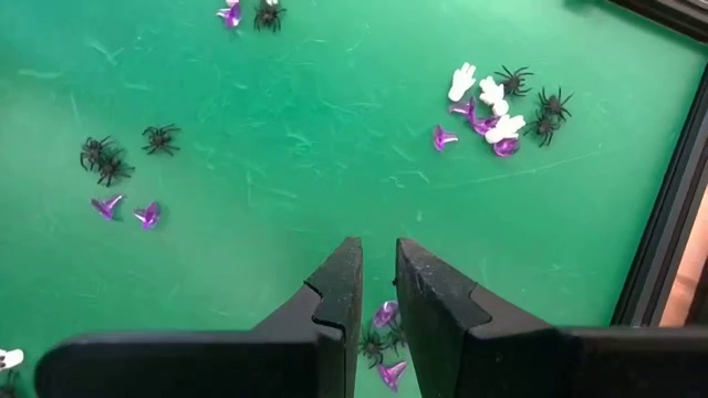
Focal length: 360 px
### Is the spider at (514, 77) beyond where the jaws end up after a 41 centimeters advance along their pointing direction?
No.

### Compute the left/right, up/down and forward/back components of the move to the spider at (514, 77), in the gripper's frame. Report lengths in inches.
Right by 5.4 inches / up by 1.7 inches / forward by 9.6 inches.

